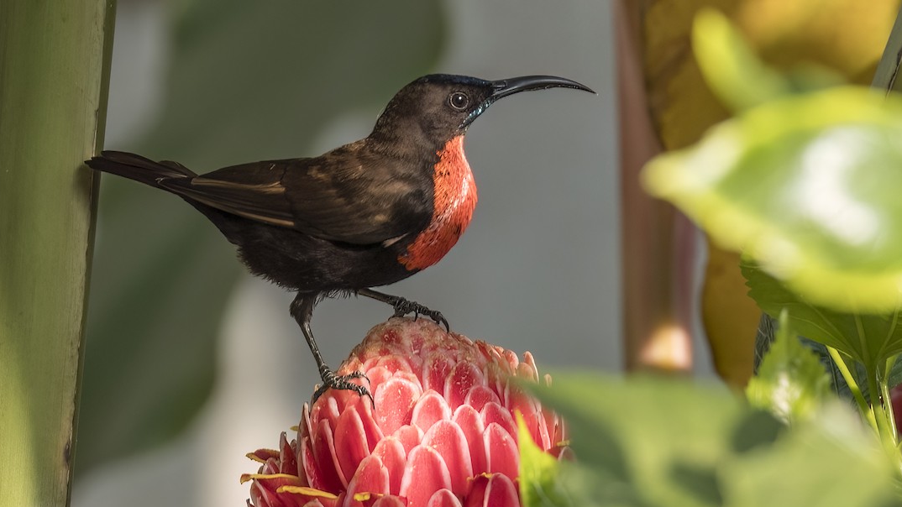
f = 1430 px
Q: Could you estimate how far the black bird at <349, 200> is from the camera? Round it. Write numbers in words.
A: Thirty-five centimetres.
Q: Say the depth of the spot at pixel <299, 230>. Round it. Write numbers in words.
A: Thirty-five centimetres.
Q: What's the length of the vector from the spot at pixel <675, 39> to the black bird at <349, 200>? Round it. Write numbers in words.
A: Sixteen centimetres.
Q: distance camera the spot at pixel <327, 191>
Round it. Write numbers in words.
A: Thirty-five centimetres.
